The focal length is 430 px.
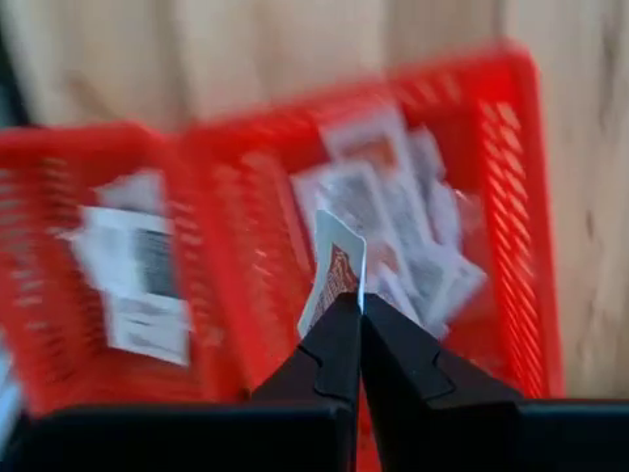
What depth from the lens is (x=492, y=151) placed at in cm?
16.1

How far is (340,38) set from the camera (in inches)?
6.76

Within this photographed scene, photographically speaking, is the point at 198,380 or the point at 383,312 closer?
the point at 383,312

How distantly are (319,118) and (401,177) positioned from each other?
0.04 m

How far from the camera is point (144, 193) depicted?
207 mm

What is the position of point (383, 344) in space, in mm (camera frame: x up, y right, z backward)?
(-20, 12, -77)

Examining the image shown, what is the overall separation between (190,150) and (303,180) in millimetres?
52

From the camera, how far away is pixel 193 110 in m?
0.20

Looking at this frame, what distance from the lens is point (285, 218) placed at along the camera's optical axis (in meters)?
0.20

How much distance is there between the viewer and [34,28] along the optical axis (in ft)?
0.69

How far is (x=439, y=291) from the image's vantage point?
0.608ft

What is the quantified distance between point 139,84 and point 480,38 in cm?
15.5

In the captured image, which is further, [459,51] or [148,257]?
[148,257]

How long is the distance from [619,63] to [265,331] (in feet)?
0.57

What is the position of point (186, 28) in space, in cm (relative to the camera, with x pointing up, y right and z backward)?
(9.2, -5.7, -18.9)

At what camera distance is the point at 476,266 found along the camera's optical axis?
0.592 ft

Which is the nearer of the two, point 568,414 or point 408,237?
point 568,414

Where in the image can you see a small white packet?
(336,266)
